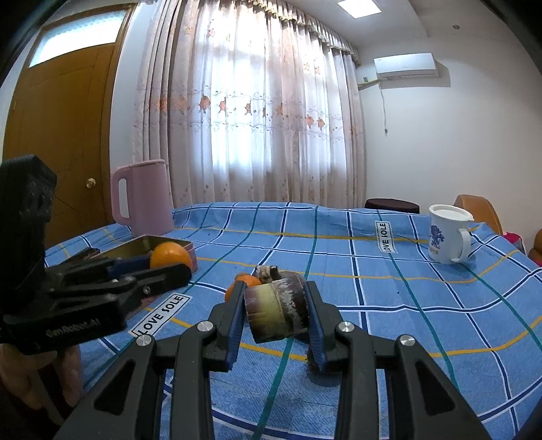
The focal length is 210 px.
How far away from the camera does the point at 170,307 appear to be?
227 millimetres

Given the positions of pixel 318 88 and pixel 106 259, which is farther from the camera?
pixel 318 88

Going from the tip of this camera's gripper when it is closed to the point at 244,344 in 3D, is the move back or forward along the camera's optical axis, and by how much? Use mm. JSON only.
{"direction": "forward", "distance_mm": 48}

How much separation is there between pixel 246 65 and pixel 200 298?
1610 millimetres

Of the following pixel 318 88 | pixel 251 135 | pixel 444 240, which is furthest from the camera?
pixel 318 88

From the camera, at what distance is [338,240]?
1.401 feet

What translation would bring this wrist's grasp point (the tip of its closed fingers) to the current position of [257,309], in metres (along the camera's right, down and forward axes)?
(-0.009, 0.001, -0.033)

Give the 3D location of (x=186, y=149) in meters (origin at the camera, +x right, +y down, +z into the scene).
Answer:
(-0.506, -0.485, 1.065)

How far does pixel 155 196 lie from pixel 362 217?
1.755ft

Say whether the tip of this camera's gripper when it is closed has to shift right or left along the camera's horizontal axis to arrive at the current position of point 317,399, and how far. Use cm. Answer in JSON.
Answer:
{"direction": "right", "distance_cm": 3.1}

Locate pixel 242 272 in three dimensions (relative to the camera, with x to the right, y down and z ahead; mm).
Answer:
(-48, 61, 318)

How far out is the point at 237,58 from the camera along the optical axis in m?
1.119

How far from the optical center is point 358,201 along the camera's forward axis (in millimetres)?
2341

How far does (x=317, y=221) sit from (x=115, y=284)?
1.392 ft

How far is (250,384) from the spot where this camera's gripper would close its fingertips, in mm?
85

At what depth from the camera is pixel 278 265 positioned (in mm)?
337

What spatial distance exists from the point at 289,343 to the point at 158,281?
5.19 inches

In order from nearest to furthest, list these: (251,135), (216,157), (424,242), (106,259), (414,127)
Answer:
(106,259) < (424,242) < (216,157) < (251,135) < (414,127)

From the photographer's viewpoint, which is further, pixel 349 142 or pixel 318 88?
pixel 349 142

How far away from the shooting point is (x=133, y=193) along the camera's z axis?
47.3 cm

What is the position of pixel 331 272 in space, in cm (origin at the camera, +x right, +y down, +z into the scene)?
(8.9, 6.1, 30.5)

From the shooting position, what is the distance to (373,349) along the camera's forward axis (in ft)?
0.202

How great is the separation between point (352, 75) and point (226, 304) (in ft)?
9.338

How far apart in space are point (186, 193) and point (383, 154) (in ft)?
7.369

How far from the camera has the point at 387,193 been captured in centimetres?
225.3

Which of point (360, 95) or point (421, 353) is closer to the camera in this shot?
point (421, 353)

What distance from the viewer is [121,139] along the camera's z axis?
2.762 feet
